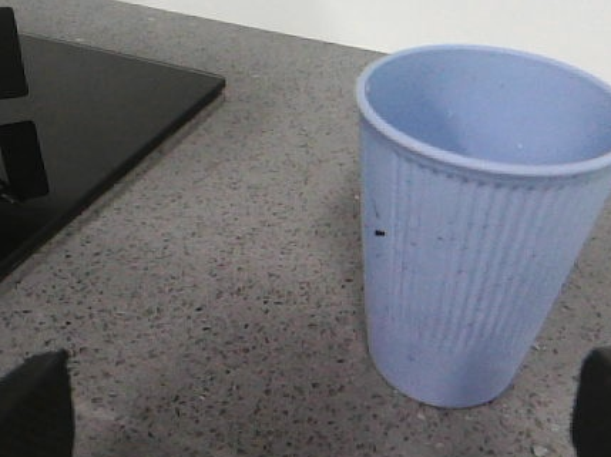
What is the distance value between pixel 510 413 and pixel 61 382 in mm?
184

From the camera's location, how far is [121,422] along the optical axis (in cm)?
23.9

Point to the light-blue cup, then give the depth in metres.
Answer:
(496,227), 0.181 metres

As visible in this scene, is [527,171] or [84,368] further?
[84,368]

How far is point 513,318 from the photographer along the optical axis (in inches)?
8.01

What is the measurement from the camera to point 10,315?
27.8 cm

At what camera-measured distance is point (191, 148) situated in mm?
388

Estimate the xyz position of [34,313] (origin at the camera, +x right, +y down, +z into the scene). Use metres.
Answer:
(-0.105, 0.033, 0.279)

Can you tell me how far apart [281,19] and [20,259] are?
0.298 meters

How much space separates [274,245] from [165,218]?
0.181ft

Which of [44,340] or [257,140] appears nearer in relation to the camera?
[44,340]

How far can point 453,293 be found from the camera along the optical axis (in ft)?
0.666

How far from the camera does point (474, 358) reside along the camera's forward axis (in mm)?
219

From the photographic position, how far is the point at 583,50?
17.92 inches

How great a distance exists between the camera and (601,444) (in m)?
0.099

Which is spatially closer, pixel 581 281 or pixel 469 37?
pixel 581 281

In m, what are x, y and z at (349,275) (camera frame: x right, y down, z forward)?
(0.019, 0.020, 0.304)

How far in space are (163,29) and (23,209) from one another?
0.246m
